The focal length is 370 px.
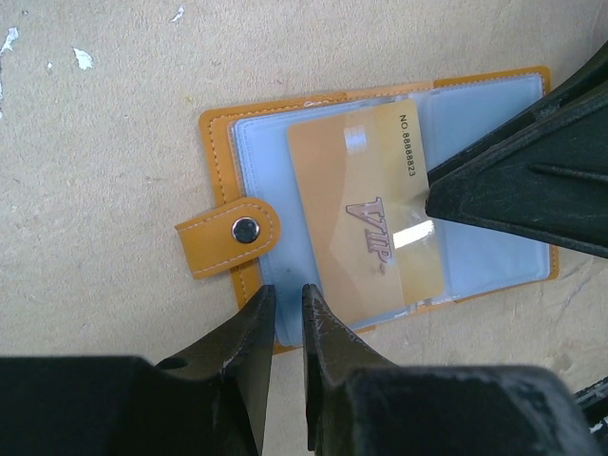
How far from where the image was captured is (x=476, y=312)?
0.186 m

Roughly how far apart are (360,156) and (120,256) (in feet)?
0.332

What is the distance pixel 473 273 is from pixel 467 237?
1.7 cm

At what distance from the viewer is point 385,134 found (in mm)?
149

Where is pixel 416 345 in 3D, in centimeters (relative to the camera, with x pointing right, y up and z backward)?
(5.3, -5.6, -18.1)

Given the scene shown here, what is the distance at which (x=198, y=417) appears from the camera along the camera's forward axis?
49mm

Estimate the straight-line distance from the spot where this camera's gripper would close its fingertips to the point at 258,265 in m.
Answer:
0.016

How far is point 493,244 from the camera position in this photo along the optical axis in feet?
0.550

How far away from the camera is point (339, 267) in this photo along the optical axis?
0.498ft

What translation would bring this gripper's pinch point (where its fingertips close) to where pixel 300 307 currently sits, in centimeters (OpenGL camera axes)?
(0.5, -0.7, -0.5)

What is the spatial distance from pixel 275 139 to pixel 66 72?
0.076 metres

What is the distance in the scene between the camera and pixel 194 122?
140 mm

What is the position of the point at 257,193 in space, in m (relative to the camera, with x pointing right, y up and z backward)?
(-0.019, 0.014, -0.141)

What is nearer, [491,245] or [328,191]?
[328,191]

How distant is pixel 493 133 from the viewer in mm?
150

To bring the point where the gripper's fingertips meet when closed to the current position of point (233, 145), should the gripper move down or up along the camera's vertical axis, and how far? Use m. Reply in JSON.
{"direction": "up", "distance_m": 0.058}

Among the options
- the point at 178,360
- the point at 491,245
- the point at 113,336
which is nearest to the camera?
the point at 178,360

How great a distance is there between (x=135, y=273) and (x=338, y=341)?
94 millimetres

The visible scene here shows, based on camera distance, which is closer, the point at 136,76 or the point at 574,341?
the point at 136,76

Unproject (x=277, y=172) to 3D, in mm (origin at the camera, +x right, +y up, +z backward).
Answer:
(-12, 22, -141)

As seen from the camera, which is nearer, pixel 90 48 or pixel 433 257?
pixel 90 48

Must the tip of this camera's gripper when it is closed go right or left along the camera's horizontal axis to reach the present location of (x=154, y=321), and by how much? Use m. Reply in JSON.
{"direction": "left", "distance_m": 0.054}

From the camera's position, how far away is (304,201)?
145 mm

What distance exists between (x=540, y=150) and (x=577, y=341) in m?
0.144

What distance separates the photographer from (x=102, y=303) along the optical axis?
142mm

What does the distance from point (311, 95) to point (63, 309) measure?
0.416ft

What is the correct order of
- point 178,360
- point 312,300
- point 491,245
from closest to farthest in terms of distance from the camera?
point 178,360, point 312,300, point 491,245
